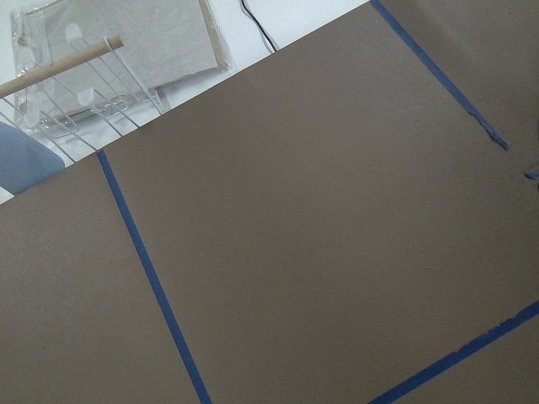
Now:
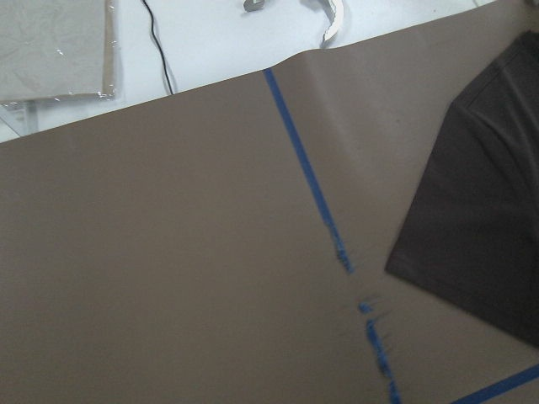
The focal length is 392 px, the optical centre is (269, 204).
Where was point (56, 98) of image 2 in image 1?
[181, 79]
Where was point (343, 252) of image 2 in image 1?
[495, 133]
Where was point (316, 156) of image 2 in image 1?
[443, 59]
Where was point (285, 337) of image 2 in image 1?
[464, 215]
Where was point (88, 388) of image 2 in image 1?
[303, 288]
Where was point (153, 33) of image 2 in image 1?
[244, 6]
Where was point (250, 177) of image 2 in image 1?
[388, 90]
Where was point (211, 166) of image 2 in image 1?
[350, 89]
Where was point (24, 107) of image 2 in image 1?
[156, 93]
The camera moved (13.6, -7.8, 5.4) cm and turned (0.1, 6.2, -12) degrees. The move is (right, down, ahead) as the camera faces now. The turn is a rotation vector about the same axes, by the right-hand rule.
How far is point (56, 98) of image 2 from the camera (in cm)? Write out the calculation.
In image 1: (181, 79)
Lens distortion: small
Corrected for the turn = (181, 79) rotated by (-0.1, -6.2, 12) degrees = (165, 56)
Parallax in x = 165 − 56 = 109 px
Pixels from centre = 165 − 269 = -104 px
Depth = (focal length × move right − pixels from centre × move ahead) ÷ parallax = (392 × 13.6 − (-104) × 5.4) ÷ 109 = (5331.2 − (-561.6)) ÷ 109 = 5892.8 ÷ 109 = 54.1 cm
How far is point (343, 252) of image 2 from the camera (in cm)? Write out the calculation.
In image 1: (495, 133)
Lens distortion: small
Corrected for the turn = (495, 133) rotated by (-0.1, -6.2, 12) degrees = (451, 179)
Parallax in x = 451 − 343 = 108 px
Pixels from centre = 451 − 269 = 182 px
Depth = (focal length × move right − pixels from centre × move ahead) ÷ parallax = (392 × 13.6 − 182 × 5.4) ÷ 108 = (5331.2 − 982.8) ÷ 108 = 4348.4 ÷ 108 = 40.3 cm
